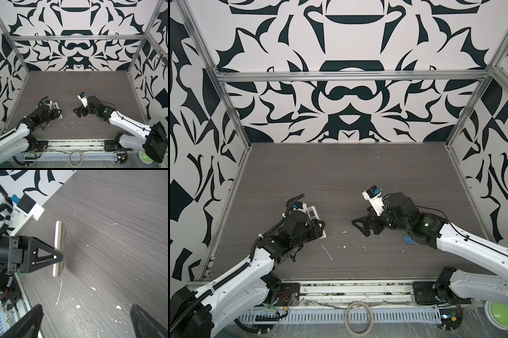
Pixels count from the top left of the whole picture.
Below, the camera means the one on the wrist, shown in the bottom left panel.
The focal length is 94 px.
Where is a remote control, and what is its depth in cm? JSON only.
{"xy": [59, 238], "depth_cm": 22.7}
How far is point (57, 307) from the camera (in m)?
0.275
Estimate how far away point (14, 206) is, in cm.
19.4
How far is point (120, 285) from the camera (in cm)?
24.5
